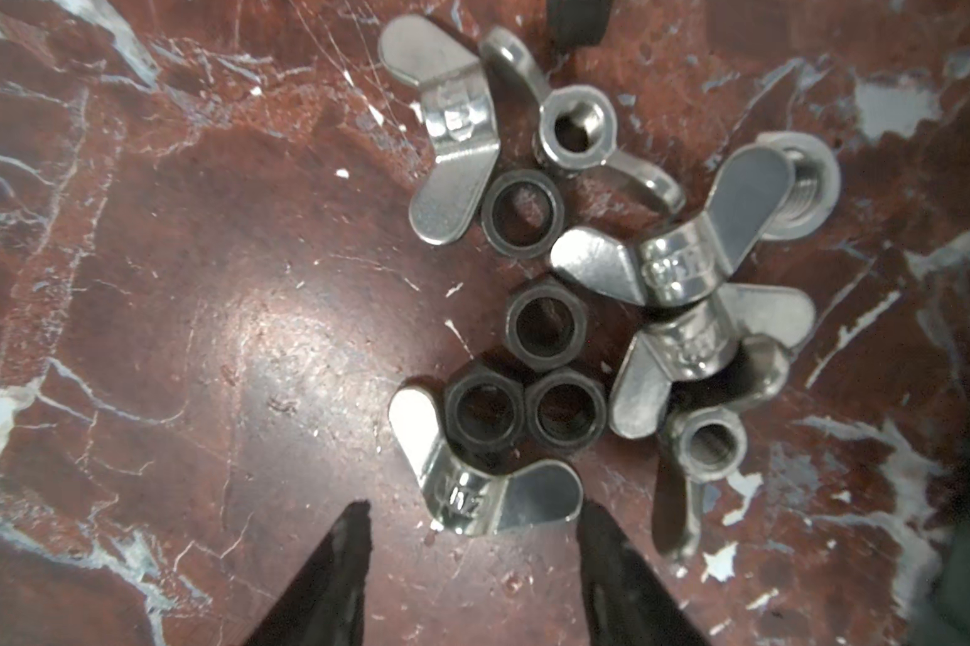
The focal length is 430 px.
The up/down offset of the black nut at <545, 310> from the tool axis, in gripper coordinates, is 0.028 m up.
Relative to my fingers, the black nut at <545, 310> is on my right.
